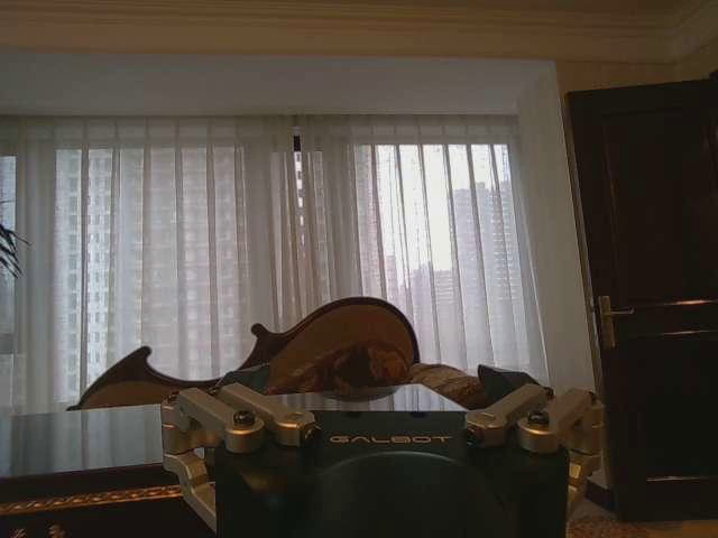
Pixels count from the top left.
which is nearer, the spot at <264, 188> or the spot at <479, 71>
The spot at <479, 71>.
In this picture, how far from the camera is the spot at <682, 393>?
It's roughly 1.94 m from the lens.
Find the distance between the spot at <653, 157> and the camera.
It's 2.05 m away.
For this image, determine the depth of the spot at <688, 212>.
It's roughly 2.01 m from the lens.
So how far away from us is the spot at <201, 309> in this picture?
It's about 2.73 m away.
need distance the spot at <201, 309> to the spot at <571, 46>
~2.55 m
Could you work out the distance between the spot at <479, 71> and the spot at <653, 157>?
Roughly 0.94 m.
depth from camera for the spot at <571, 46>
It's 2.25 m away.
